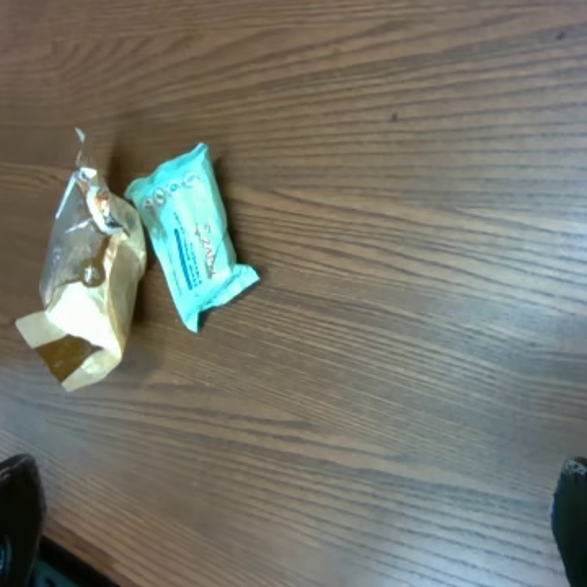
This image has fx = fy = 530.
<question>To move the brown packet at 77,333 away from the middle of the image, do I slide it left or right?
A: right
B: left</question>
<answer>B</answer>
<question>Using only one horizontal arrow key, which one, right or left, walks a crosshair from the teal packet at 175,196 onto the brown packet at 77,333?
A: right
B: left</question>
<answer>B</answer>
